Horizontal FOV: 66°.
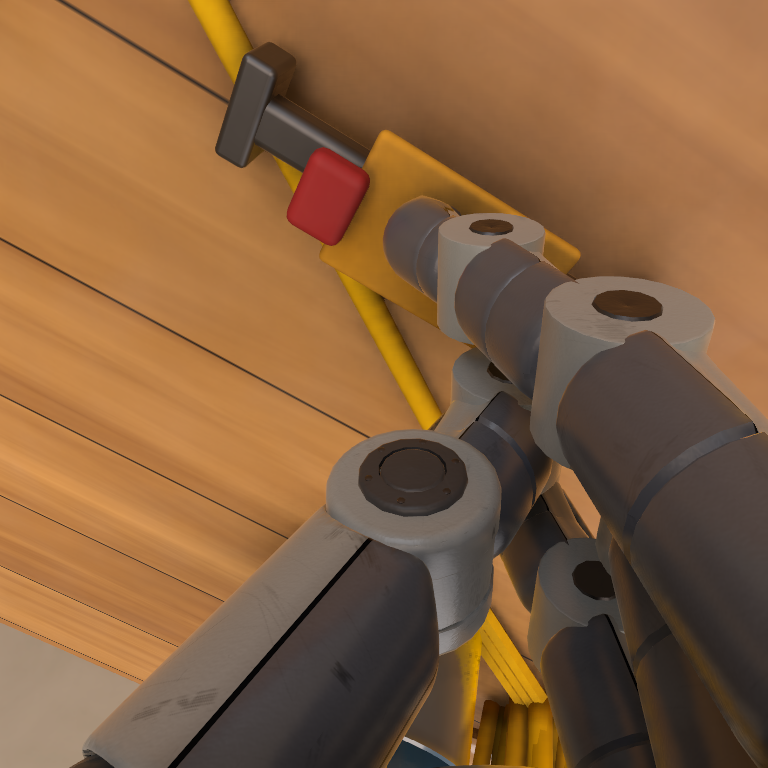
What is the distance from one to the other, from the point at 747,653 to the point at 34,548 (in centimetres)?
45.1

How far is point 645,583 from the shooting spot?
0.210ft

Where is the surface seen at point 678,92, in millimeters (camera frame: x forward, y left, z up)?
(154, -76, 75)

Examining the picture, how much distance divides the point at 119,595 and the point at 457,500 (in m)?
0.403

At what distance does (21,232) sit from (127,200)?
0.178 feet

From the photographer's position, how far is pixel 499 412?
113 mm

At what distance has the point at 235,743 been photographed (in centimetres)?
6.3

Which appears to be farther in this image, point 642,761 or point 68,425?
point 68,425

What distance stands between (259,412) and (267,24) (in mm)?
153

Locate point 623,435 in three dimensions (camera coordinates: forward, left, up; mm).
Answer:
(68, -28, -6)

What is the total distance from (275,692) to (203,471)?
0.250 m

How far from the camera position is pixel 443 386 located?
0.233 m

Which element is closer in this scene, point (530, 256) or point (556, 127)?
point (530, 256)

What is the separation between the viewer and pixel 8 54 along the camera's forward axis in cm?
18.8

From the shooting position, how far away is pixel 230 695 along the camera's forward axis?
0.219 feet

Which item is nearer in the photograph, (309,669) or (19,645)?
(309,669)

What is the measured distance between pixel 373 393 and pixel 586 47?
5.52 inches

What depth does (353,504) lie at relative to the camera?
0.092m

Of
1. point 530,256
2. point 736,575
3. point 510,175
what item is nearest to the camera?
point 736,575

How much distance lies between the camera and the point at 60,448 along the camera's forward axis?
320 millimetres

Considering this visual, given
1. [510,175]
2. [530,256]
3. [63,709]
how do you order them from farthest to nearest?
1. [63,709]
2. [510,175]
3. [530,256]

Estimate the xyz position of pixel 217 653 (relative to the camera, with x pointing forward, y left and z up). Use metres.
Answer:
(0.071, 0.020, -0.032)

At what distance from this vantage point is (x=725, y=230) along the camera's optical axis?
173mm
